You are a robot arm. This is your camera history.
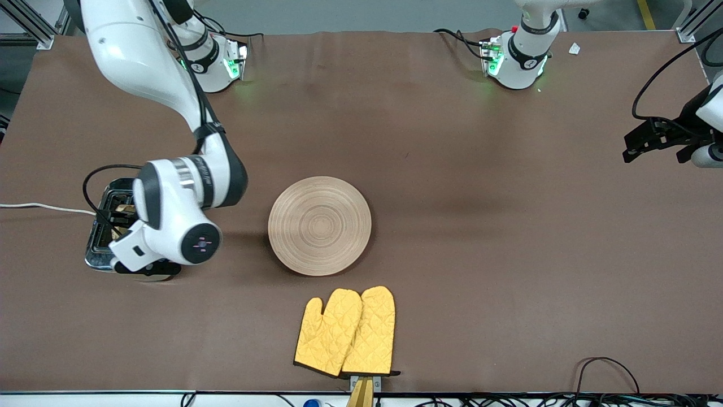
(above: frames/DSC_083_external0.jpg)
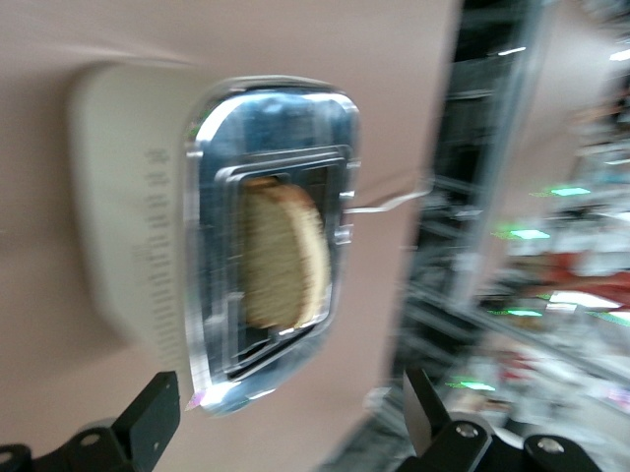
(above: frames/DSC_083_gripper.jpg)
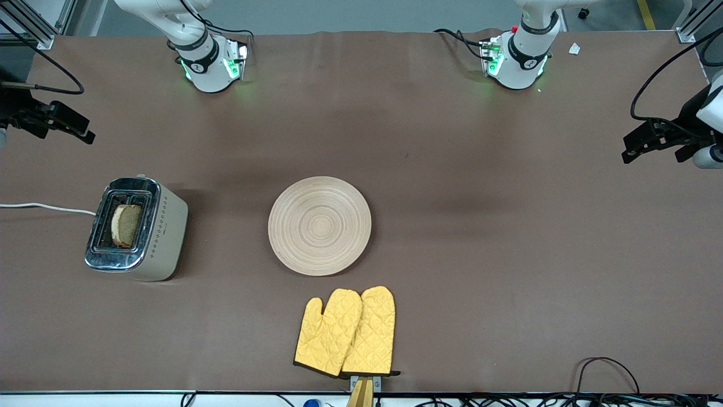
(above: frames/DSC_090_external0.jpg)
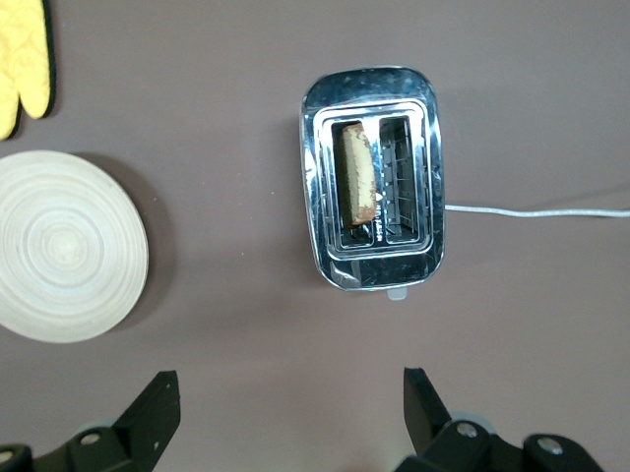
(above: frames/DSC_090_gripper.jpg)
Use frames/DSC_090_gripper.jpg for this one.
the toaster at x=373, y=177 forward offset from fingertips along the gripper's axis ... 9.1 inches
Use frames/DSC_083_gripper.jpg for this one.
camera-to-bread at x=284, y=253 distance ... 9.5 inches
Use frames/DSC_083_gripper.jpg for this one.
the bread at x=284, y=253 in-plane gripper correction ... left: 0.3 inches / up: 1.6 inches
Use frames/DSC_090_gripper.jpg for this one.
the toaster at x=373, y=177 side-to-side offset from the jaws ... right: 2.7 inches
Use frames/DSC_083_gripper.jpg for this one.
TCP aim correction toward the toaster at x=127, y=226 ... left: 4.6 inches / up: 2.2 inches
